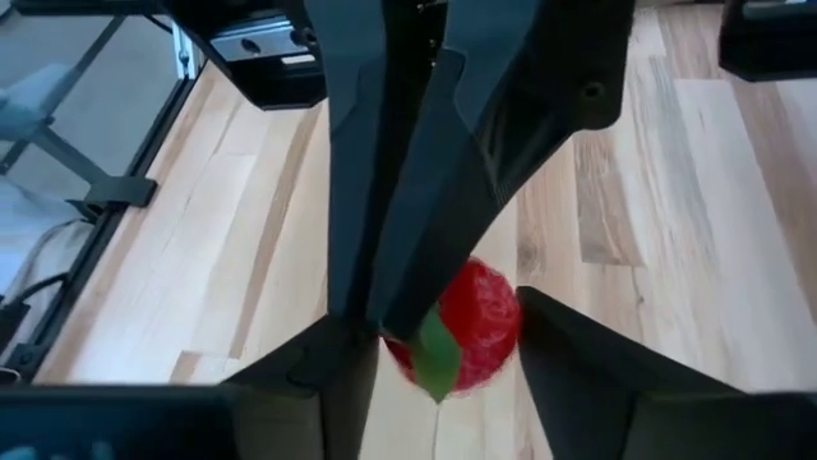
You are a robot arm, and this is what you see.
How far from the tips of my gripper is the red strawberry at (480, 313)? approx 2.3 cm
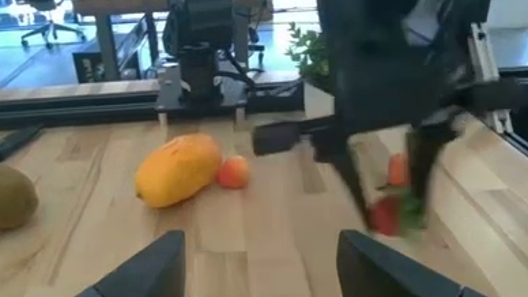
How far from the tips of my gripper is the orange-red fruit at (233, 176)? approx 33.5 cm
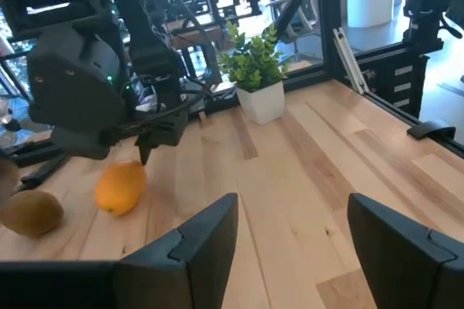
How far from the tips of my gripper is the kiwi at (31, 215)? approx 40.0 cm
